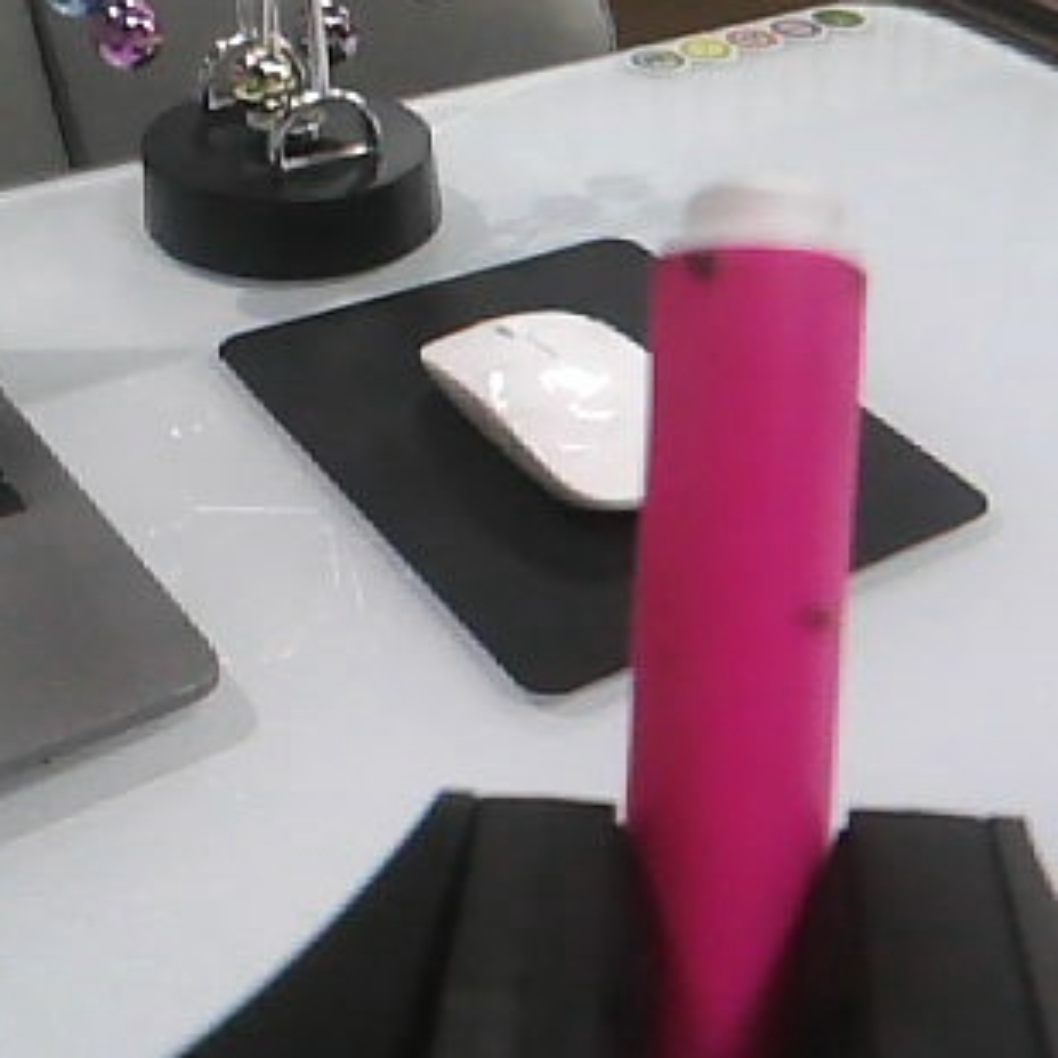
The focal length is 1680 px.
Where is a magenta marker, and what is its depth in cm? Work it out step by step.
Location: (765, 292)
Edge pixels: (628, 811), (830, 823)
Apparent size = sqrt((830 - 628)**2 + (823 - 811)**2) = 202 px
True size ~ 1.3 cm
Distance from the camera = focal length * true size / apparent size = 1680 * 1.3 / 202 = 10.8 cm
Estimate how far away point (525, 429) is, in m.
0.483
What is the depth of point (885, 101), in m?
0.754
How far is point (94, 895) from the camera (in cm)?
37.0
